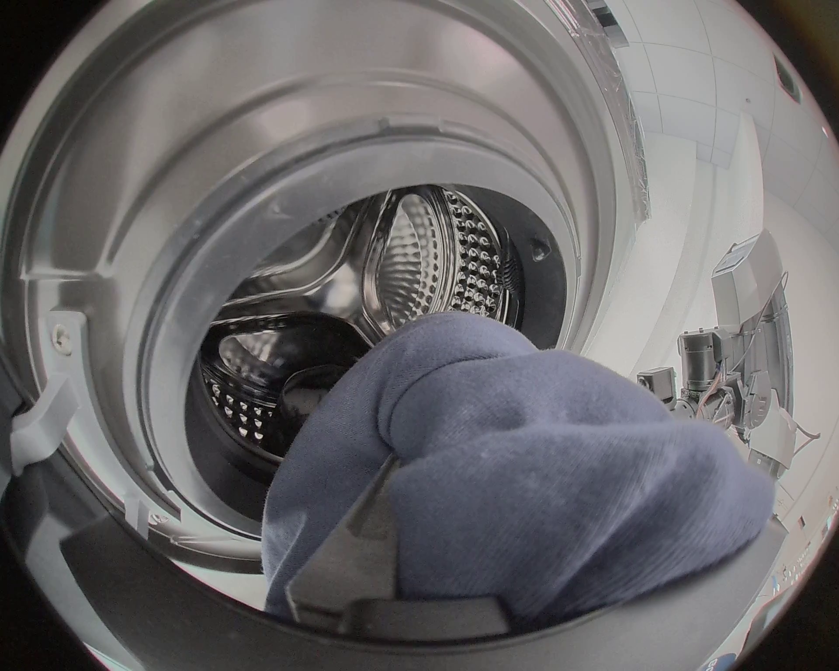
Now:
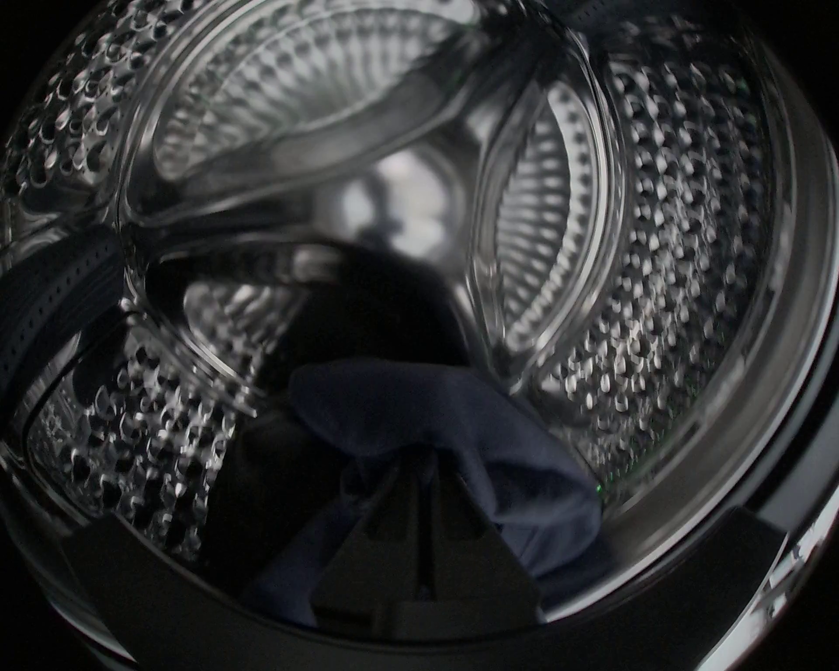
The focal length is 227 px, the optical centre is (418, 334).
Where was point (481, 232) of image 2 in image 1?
[369, 293]
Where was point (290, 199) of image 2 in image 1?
[285, 297]
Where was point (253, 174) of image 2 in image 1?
[265, 287]
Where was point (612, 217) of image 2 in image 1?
[449, 257]
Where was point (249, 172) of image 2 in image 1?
[263, 287]
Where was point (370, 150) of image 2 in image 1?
[316, 274]
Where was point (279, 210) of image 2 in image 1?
[281, 302]
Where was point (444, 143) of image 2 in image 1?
[345, 264]
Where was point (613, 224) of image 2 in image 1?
[450, 260]
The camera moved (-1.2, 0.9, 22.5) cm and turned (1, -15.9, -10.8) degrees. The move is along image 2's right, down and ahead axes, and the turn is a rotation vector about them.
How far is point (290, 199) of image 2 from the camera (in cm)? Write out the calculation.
Match in image 1: (285, 297)
Lens distortion: too large to triangulate
Depth by eye ~ 11.7 cm
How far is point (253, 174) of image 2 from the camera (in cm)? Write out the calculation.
Match in image 1: (265, 287)
Lens distortion: too large to triangulate
Depth by eye ~ 10.4 cm
